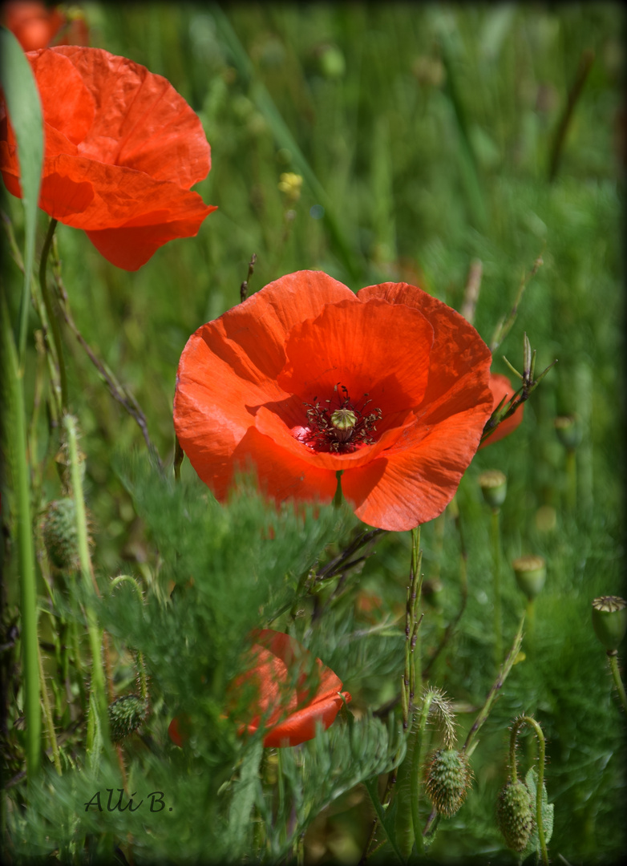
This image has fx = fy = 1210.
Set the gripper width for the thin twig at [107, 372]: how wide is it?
About 0.003 m
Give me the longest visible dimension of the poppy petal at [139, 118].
About 0.049 m
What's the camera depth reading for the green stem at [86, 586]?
About 0.237 m
